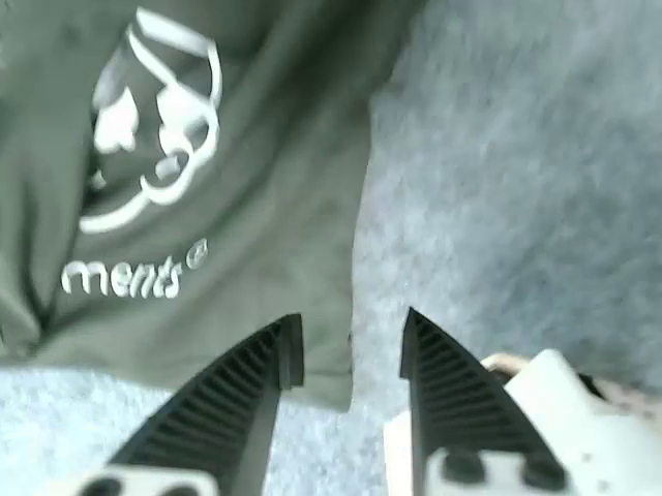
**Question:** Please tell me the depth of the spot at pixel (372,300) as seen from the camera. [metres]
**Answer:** 0.214

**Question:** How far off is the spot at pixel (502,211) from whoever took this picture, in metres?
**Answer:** 0.195

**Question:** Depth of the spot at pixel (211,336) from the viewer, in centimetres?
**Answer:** 23.0

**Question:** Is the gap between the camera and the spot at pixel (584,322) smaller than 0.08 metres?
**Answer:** No.

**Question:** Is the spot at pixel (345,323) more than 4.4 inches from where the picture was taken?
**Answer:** Yes.

